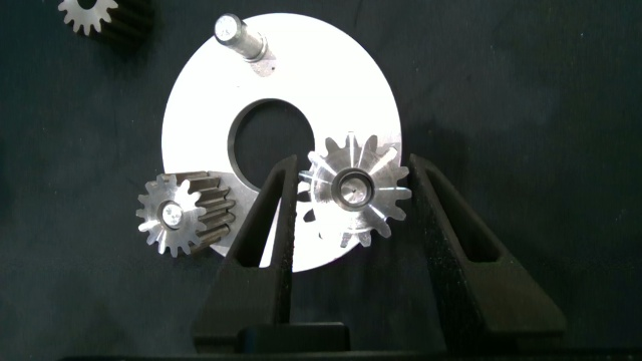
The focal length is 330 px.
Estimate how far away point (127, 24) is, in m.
0.191
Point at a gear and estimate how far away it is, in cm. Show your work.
Position in the image: (186, 216)
Edges: (143, 217), (227, 211)
Size in the image = √((227 − 143)² + (217 − 211)²) = 84 px
Physical size ≈ 4.1 cm
Depth = focal length × physical size / size in the image = 330 × 4.1 / 84 = 16.1 cm
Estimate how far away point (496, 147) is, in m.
0.152
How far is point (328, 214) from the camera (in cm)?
11.6
